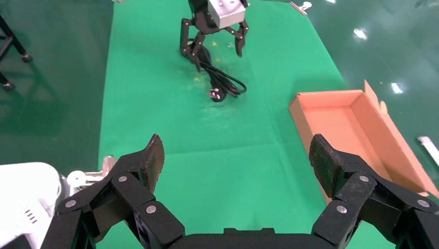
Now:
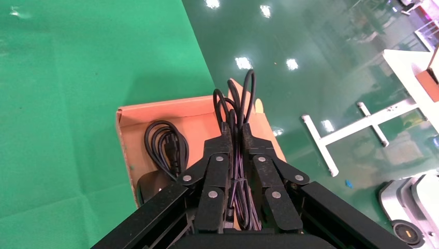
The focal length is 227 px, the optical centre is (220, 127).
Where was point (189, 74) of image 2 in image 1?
[329, 79]
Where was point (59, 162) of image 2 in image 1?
[263, 124]
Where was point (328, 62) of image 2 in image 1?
out of view
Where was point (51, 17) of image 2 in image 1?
[246, 46]
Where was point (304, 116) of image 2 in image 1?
[421, 138]
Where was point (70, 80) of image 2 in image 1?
[260, 80]
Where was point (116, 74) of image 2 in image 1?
[284, 78]
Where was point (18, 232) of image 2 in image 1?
[252, 154]
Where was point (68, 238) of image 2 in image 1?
[274, 164]
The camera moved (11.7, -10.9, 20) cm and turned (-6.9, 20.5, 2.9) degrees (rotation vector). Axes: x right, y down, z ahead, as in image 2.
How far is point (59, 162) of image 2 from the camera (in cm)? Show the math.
Match in image 1: (263, 124)
Lens distortion: small
With the camera's turn undone = (263, 124) rotated by (6.9, -20.5, -2.9) degrees = (180, 96)
Shift in x = 180 − 59 = 121 px
Pixels from centre = 180 − 220 = -40 px
Depth = (focal length × move right − pixels from centre × move ahead) / shift = (227 × 11.7 − (-40) × 20) / 121 = (2655.9 − (-800)) / 121 = 3455.9 / 121 = 28.6 cm
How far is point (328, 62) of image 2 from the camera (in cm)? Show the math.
Match in image 1: out of view, so can't triangulate
Estimated depth ≈ 229.0 cm
